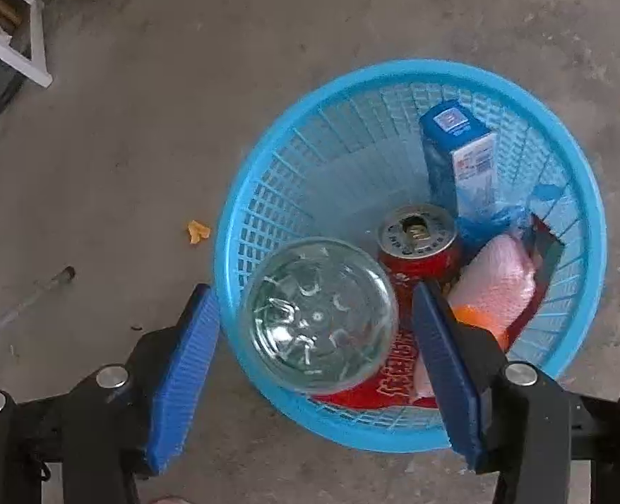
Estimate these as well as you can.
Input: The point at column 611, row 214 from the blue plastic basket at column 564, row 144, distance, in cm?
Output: approx. 24.2 cm
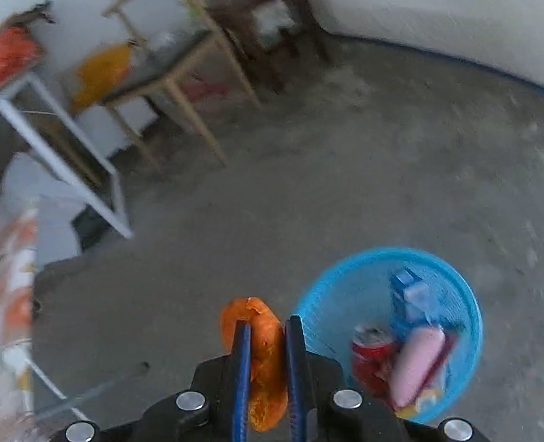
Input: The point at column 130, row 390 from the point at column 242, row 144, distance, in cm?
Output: approx. 91.8 cm
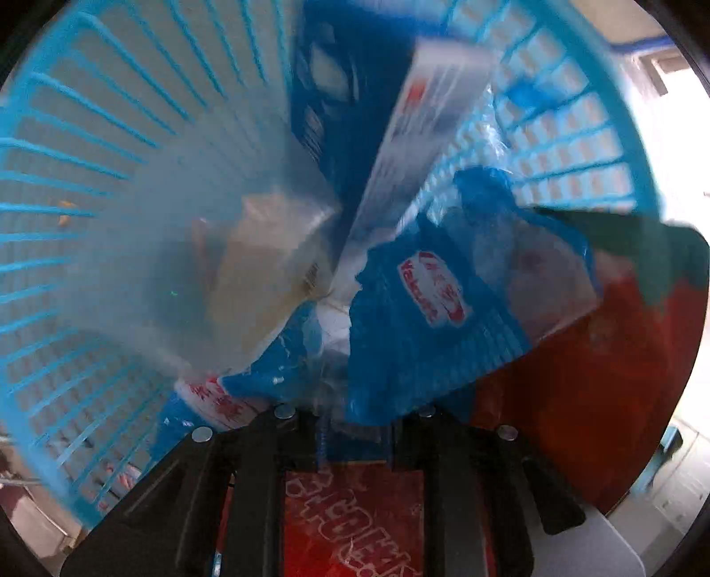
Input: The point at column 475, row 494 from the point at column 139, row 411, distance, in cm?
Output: approx. 13.2 cm
